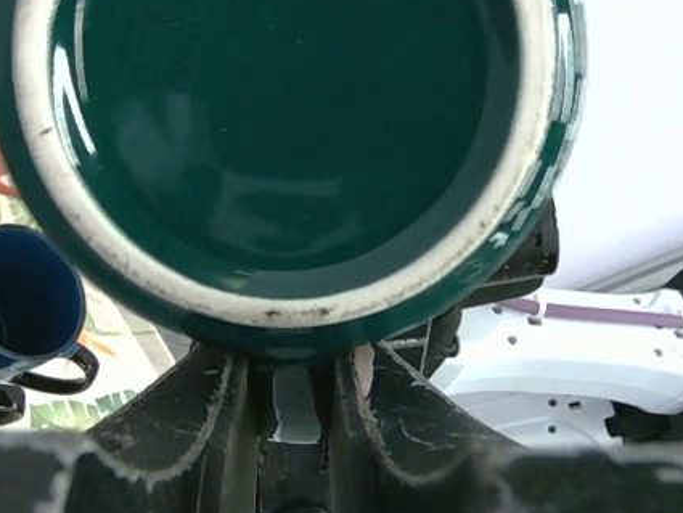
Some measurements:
1. How far into the scene is the spot at pixel column 220, row 412, counting from the camera?
About 84 millimetres
2. Compare the spot at pixel column 60, row 132 with the spot at pixel column 667, row 142: which one is closer to the camera?
The spot at pixel column 60, row 132
3. How far does the spot at pixel column 209, row 369 lie from the point of view of this shot?
About 98 millimetres
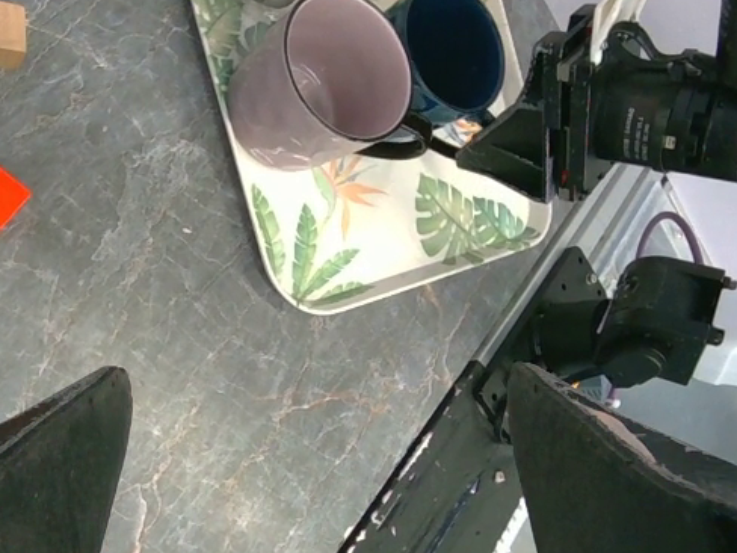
4. How far into the scene is the spot at pixel column 506, row 447, counting from the camera?
About 538 millimetres
5. Compare the spot at pixel column 126, row 328 with the spot at pixel column 364, row 100: which one is closer to the camera?
The spot at pixel column 126, row 328
6. How far does the spot at pixel column 183, row 546 lie from the point of view of this shot?
About 365 millimetres
